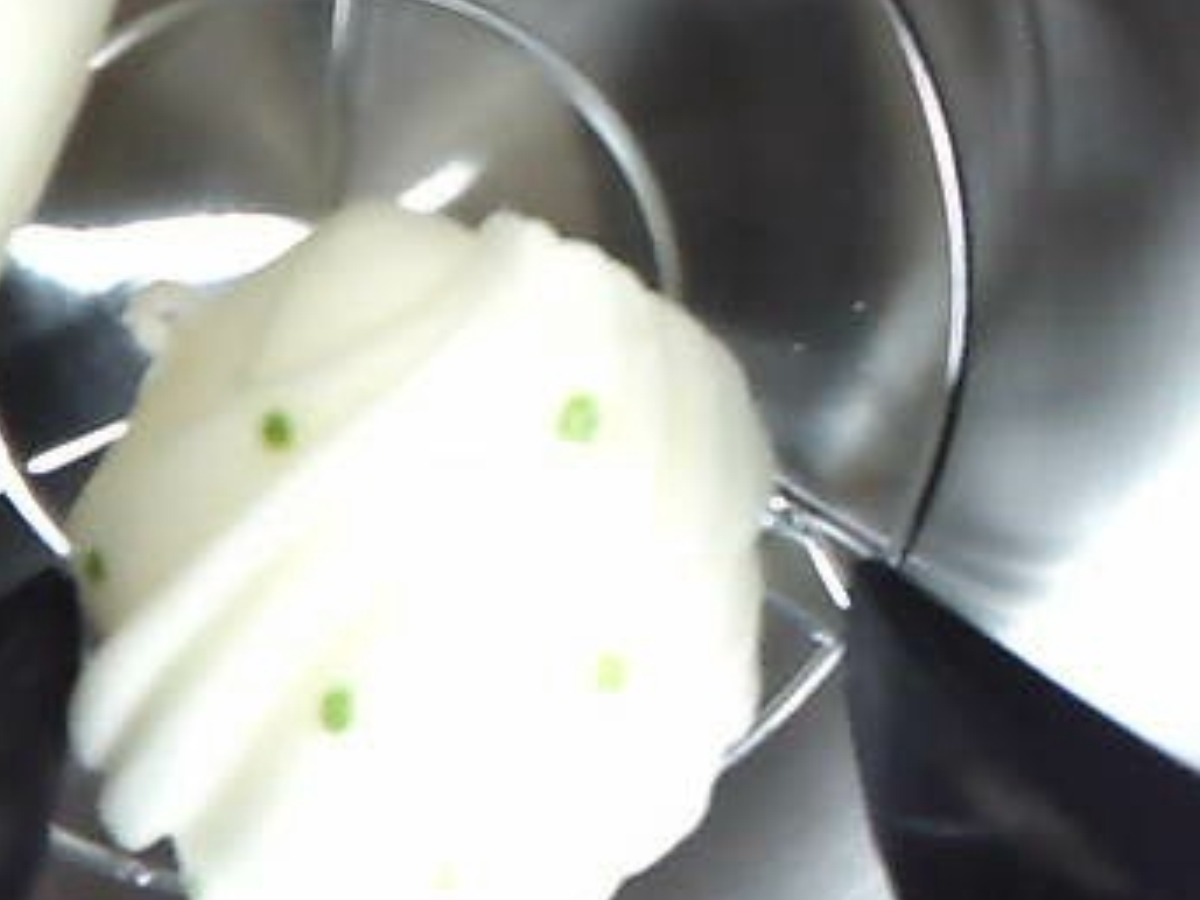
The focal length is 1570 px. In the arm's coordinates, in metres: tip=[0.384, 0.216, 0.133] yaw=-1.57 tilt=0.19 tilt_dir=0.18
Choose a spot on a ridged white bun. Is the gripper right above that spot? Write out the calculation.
Ridged white bun: pixel (397, 457)
Spot straight below the gripper: (471, 619)
Error right in the picture ≈ -0.004 m
Error up in the picture ≈ 0.019 m
Picture right, in the arm's axes = (cos(yaw), sin(yaw)) = (cos(-1.57), sin(-1.57)) = (0.001, -1.000)
Picture up, in the arm's axes = (-sin(yaw), cos(yaw)) = (1.000, 0.001)
Move = error right × picture right + error up × picture up = -0.004 × (0.001, -1.000) + 0.019 × (1.000, 0.001) = (0.019, 0.004) m
New position = tip + move = (0.384, 0.216) + (0.019, 0.004) = (0.403, 0.220) m
Distance to move = √(0.019² + 0.004²) = 0.019 m
Lined up (within 0.02 m)? 0.019 < 0.02, so yes
